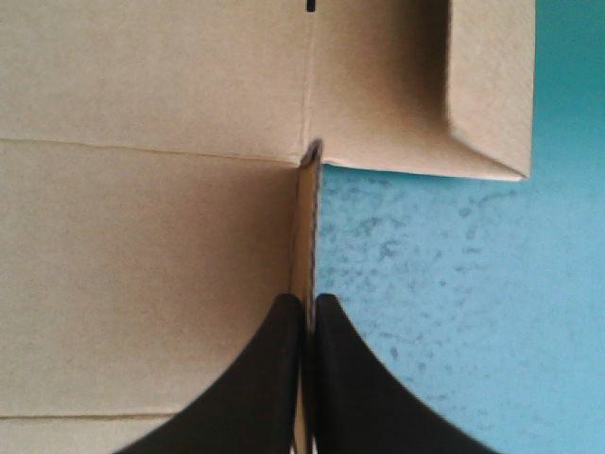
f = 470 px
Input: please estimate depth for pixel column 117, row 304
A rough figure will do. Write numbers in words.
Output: Nineteen centimetres.
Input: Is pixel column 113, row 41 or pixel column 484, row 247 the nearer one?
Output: Pixel column 113, row 41.
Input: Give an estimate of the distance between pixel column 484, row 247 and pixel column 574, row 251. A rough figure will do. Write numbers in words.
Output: Six centimetres.
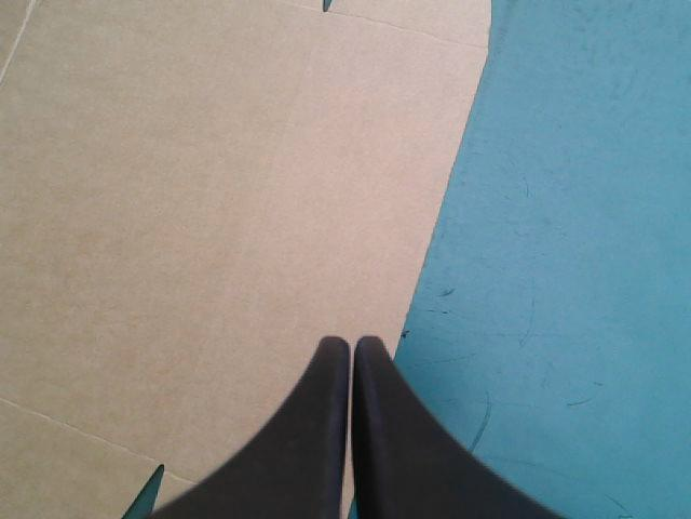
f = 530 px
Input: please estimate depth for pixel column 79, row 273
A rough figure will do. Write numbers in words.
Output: Thirty-one centimetres.
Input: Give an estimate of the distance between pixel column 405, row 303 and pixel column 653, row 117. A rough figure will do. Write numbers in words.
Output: Seventeen centimetres.
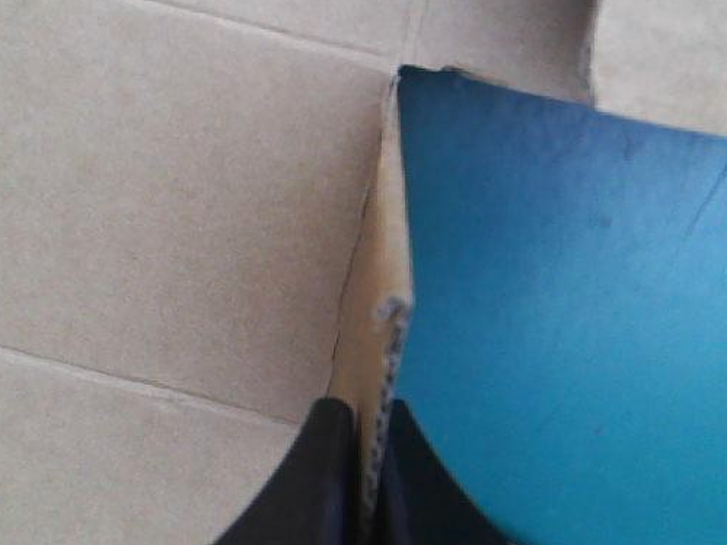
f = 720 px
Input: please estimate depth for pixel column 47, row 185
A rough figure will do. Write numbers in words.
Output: Nineteen centimetres.
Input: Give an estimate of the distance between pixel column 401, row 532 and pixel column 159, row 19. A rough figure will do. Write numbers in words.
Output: Fourteen centimetres.
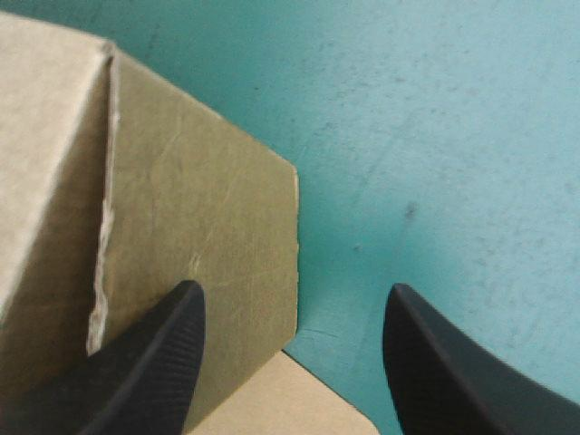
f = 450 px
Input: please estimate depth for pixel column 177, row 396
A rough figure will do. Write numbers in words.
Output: Ten centimetres.
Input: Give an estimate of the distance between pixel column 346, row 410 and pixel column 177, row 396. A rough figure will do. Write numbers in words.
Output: Nineteen centimetres.
